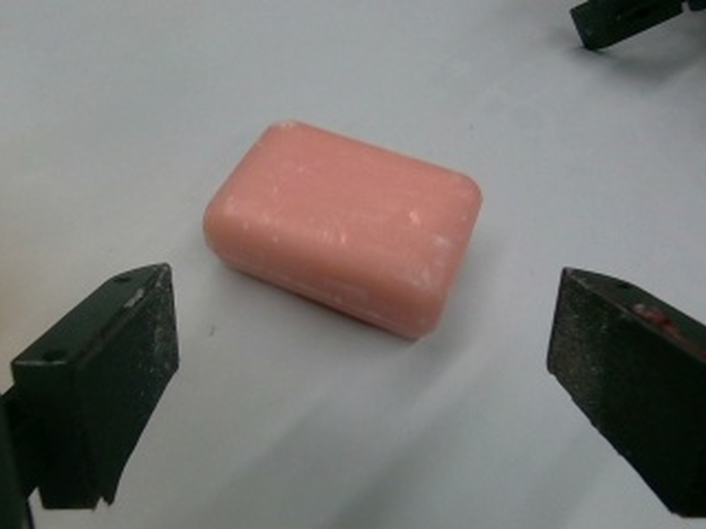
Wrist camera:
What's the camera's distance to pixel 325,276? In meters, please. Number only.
0.137
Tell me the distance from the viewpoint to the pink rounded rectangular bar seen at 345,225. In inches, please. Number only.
5.4
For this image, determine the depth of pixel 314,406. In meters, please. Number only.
0.138
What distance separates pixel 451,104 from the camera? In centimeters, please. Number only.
21.7
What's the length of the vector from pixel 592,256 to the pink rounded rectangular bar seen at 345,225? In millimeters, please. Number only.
95
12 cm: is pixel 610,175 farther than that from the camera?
Yes
